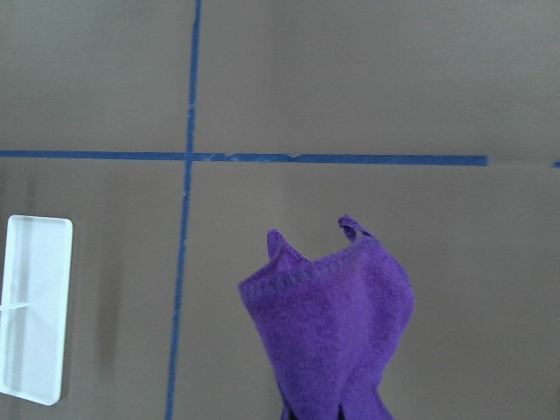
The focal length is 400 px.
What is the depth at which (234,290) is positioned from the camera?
0.459m

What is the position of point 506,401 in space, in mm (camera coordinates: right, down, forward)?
(205, 175, 367)

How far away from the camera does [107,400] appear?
1.655 feet

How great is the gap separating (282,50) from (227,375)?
0.374 metres

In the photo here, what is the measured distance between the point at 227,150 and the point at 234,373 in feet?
0.831

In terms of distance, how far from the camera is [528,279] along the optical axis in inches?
14.48

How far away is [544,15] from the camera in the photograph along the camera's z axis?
37.7 centimetres

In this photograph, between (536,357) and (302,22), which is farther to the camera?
(302,22)

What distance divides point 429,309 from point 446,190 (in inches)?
4.61

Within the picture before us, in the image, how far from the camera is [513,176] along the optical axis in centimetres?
37.7

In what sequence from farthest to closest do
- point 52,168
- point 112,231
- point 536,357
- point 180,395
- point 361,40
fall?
point 52,168, point 112,231, point 180,395, point 361,40, point 536,357

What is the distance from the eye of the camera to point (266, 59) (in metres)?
0.466

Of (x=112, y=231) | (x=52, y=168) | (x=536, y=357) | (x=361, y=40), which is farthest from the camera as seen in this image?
(x=52, y=168)

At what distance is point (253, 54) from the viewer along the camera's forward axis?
47.1 centimetres

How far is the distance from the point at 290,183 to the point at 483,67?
22.3 cm

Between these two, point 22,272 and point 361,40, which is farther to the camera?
point 22,272

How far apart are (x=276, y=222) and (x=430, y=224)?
16.0cm

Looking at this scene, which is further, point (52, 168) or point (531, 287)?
point (52, 168)

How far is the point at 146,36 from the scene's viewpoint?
0.521 m

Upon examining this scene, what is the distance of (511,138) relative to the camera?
0.380m

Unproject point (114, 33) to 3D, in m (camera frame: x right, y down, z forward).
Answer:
(-0.222, -0.233, 0.538)

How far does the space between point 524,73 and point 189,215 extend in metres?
0.380

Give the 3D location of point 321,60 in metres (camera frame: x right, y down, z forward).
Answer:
(0.044, -0.163, 0.444)
